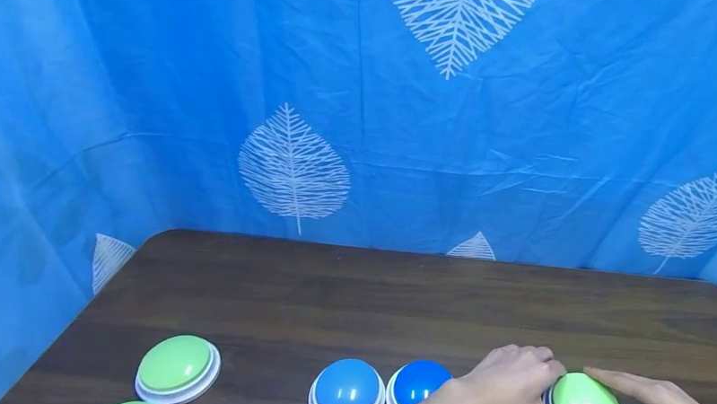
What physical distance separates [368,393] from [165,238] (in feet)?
1.49

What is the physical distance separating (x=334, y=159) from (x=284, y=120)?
0.09 m

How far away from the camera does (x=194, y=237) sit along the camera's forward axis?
76.0 centimetres

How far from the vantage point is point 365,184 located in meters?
0.64

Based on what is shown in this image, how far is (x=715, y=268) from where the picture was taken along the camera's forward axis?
2.142 feet

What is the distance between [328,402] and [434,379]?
0.12 m

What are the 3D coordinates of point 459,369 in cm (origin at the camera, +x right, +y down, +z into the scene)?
(12.8, 23.4, 53.0)

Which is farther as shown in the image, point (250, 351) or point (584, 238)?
point (584, 238)

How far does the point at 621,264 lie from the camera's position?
67.4 centimetres

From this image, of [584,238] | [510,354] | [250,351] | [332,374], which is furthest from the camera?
[584,238]

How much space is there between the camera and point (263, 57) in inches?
20.24

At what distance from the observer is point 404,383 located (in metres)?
0.51

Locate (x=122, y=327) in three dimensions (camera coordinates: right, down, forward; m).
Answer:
(-0.297, 0.177, 0.603)

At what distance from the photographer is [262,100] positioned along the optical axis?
55.7 centimetres

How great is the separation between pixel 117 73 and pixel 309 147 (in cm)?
25.0

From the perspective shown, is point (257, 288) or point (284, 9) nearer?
point (284, 9)

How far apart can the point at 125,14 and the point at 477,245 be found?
0.59 meters

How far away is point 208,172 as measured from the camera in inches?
26.04

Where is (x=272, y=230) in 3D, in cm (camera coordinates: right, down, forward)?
(-14.0, 5.2, 74.2)

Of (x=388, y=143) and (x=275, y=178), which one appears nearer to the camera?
(x=388, y=143)

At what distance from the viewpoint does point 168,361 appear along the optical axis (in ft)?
1.72

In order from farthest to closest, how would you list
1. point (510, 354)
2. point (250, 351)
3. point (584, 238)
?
point (584, 238)
point (250, 351)
point (510, 354)

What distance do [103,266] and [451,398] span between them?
0.52m
